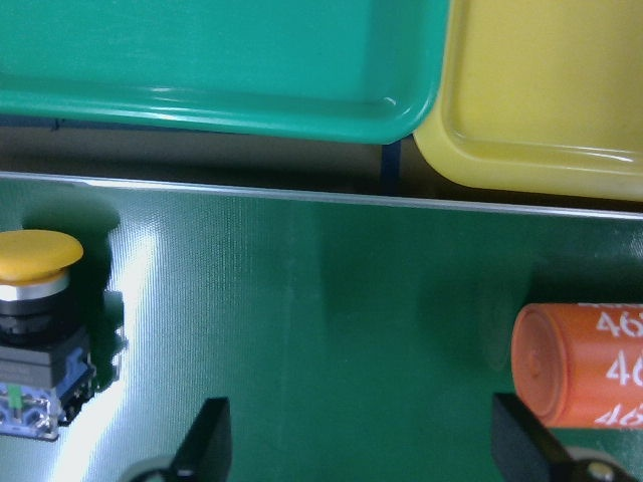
Question: What left-right shift would put the TCP in line with the orange cylinder, in centimeters?
Answer: right: 8.0

Question: Is the yellow button sitting left or right of the fingertips?
Answer: left

Question: how far is the orange cylinder off the gripper line vertically in the hand cam
In centimeters, please.
Answer: up: 1.2

Question: From the camera, how far is the yellow button, in centimeters?
Answer: 17.6

Question: Please tell me the depth of the orange cylinder as seen from the camera. In centimeters, please.
Answer: 16.6

Question: What vertical correction in the tool frame aligns the tool tip with the yellow button, in centimeters?
Answer: up: 2.9

